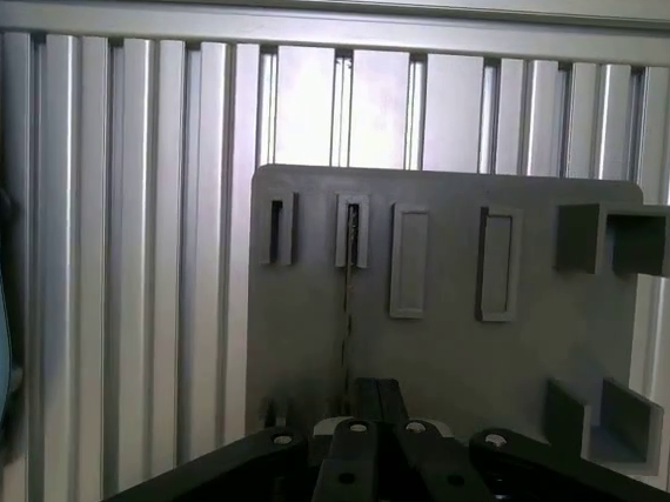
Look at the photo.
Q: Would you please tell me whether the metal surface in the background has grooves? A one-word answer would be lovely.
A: Yes
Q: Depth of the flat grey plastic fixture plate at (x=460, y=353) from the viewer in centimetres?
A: approx. 24.5 cm
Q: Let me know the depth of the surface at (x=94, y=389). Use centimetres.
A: approx. 25.0 cm
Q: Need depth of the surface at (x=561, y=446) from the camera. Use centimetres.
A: approx. 22.8 cm
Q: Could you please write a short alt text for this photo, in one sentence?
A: A dark gripper reaches over a grey fixture plate with raised slots, resting on a ribbed metal surface.
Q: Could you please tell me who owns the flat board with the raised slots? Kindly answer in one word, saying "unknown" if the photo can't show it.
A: Unknown
